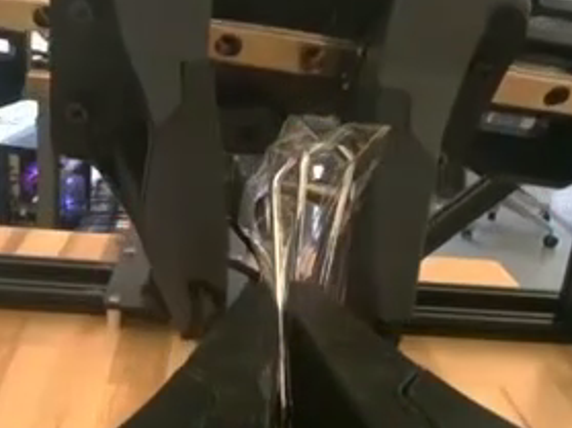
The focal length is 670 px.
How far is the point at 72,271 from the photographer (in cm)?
61.4

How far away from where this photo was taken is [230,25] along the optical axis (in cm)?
15.0

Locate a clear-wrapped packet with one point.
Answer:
(314, 205)

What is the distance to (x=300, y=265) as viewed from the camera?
10.9 centimetres

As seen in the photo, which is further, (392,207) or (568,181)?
(568,181)

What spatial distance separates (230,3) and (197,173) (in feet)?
0.187

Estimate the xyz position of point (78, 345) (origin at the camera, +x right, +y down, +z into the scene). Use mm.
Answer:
(-168, 106, 525)

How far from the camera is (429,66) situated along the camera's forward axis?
0.434ft

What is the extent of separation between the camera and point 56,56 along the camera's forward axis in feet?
0.438

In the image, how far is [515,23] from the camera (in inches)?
5.48

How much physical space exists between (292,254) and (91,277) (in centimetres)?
53.6

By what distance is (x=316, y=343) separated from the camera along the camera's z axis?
83mm

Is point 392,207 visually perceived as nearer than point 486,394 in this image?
Yes

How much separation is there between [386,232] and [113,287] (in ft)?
1.621

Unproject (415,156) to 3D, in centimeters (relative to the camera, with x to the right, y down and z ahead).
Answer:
(2.3, -1.1, 12.4)

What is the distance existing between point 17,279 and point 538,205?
3222mm

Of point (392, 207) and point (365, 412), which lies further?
point (392, 207)

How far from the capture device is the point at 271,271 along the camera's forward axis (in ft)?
0.344
